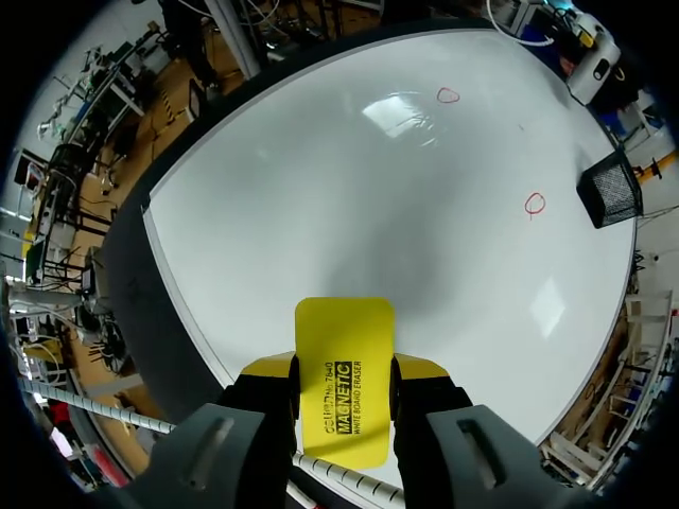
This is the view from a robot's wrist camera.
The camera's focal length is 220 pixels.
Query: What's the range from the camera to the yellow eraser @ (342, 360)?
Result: Relative to the camera, the yellow eraser @ (342, 360) sits at a depth of 9.4 centimeters.
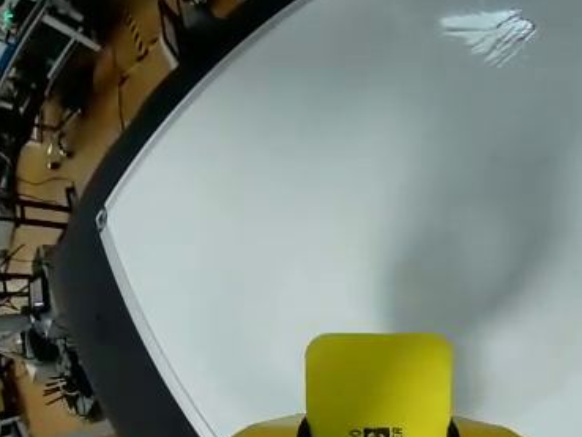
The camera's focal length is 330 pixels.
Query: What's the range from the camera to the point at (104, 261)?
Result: Relative to the camera, the point at (104, 261) sits at a depth of 31.1 centimeters.
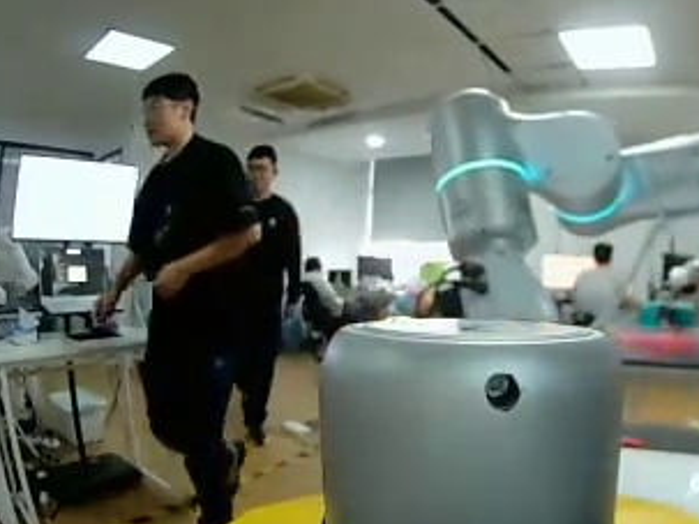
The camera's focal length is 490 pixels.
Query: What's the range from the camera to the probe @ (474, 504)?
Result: Relative to the camera, the probe @ (474, 504) sits at a depth of 6.3 centimeters.
